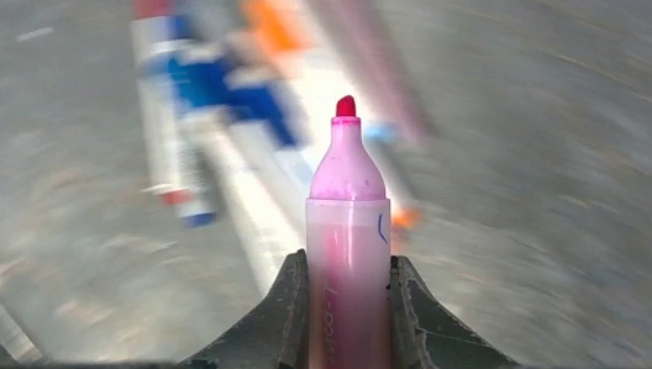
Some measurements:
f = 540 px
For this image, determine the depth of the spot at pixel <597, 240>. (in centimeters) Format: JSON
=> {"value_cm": 21.5}
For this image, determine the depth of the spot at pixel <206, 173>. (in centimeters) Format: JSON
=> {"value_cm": 27.3}
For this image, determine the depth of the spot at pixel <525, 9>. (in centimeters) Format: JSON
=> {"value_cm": 21.2}
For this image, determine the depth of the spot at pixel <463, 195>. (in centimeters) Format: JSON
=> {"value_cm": 23.2}
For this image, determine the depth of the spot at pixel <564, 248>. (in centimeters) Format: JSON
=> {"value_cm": 22.0}
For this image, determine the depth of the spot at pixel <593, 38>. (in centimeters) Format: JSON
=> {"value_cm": 20.5}
